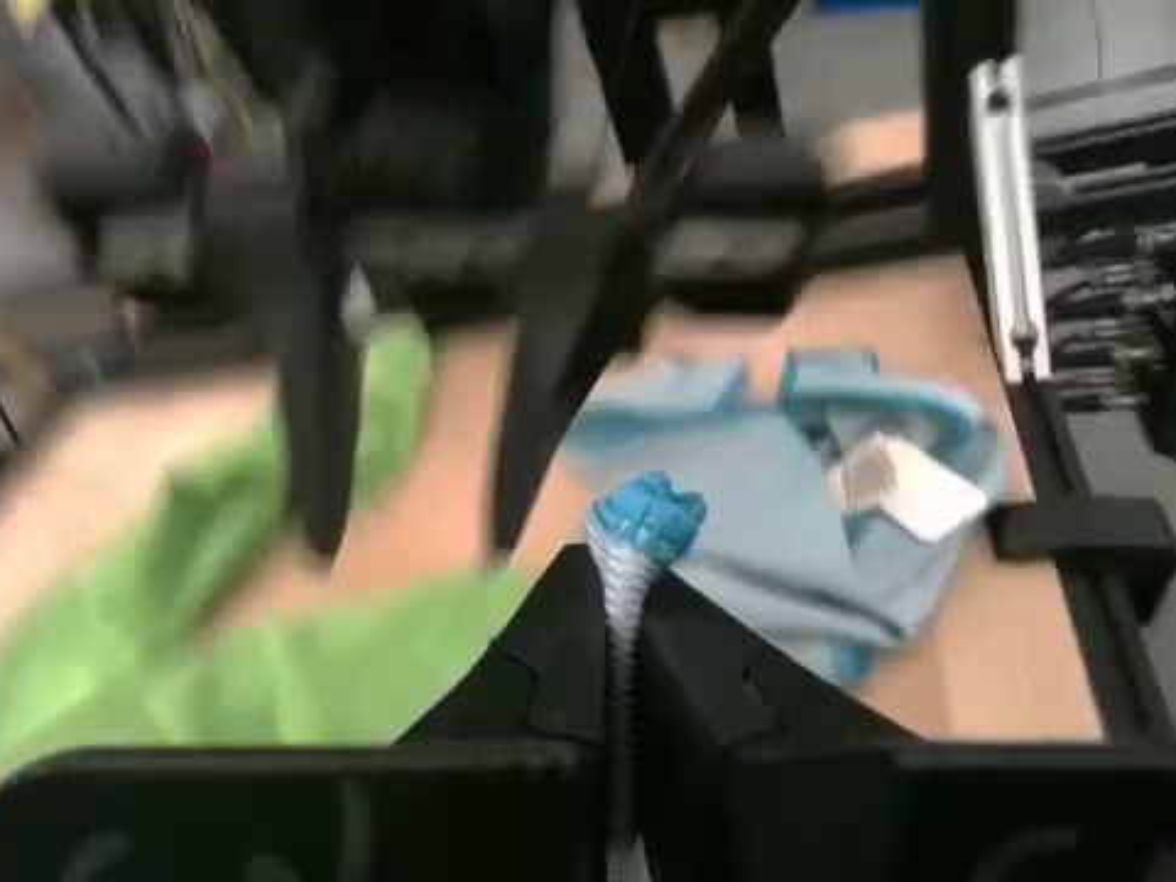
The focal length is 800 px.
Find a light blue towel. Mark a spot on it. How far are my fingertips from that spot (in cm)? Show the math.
Where the fingertips would meet: pixel (606, 586), depth ~ 11.0 cm
Light blue towel: pixel (824, 576), depth ~ 30.8 cm
Ahead = object depth - fingertip depth = 30.8 - 11.0 = 19.8 cm
Right of the fingertips ~ 10.3 cm
Down from the fingertips ~ 3.1 cm
Distance = sqrt(ahead**2 + right**2 + down**2) = sqrt(19.8**2 + 10.3**2 + 3.1**2) = 22.5 cm
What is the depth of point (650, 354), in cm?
47.7
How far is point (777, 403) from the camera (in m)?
0.37
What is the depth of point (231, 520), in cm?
45.9
